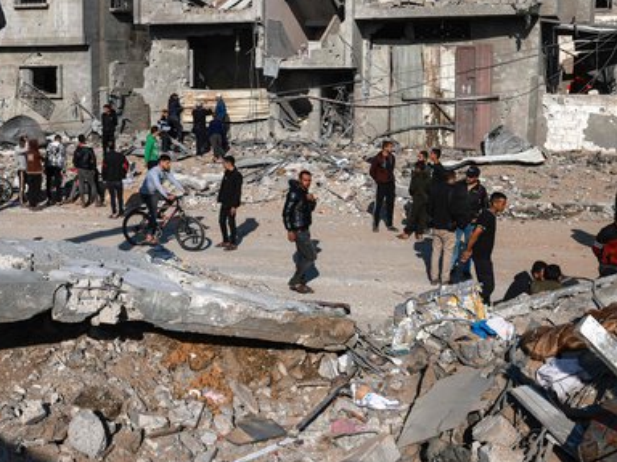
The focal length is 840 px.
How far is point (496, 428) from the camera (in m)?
6.539
